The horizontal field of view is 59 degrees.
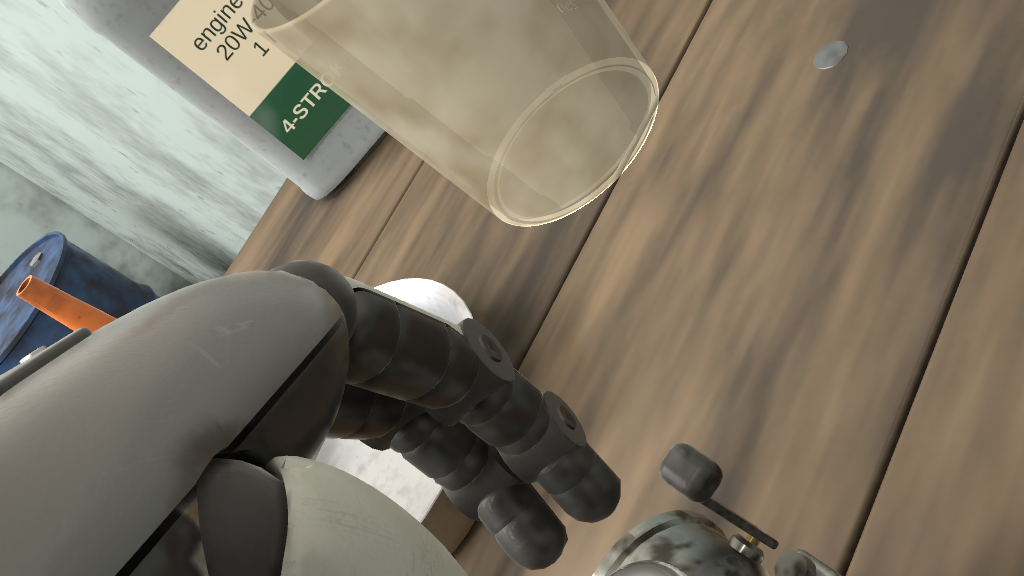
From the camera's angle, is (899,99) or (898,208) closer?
(898,208)

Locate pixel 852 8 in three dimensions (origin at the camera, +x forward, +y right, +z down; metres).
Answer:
(0.364, 0.136, -0.111)

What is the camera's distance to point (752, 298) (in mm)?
317

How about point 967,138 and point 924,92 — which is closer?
point 967,138

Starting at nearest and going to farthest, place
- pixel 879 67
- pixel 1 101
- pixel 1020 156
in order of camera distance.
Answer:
pixel 1020 156
pixel 879 67
pixel 1 101

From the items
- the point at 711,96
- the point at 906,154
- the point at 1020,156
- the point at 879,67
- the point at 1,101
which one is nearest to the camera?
the point at 1020,156

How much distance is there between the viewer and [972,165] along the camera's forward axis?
28.9cm

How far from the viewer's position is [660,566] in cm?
15.5

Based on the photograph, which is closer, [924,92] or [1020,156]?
[1020,156]

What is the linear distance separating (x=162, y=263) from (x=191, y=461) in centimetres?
278.6

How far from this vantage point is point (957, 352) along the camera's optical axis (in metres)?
0.259

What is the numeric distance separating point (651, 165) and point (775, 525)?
176 millimetres

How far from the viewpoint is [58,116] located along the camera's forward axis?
1.529m

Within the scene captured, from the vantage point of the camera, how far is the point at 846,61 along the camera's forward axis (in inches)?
13.78

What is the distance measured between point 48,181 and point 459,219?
2.164 meters

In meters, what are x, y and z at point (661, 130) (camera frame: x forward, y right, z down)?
(0.400, 0.066, -0.069)

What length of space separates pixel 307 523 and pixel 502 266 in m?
0.348

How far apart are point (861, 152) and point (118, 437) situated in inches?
11.80

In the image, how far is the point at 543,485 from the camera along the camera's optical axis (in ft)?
0.536

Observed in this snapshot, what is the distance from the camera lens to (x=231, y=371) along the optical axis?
0.280ft

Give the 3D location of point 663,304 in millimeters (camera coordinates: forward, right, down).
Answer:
(343, 57, 6)

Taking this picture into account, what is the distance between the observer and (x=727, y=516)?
0.612ft
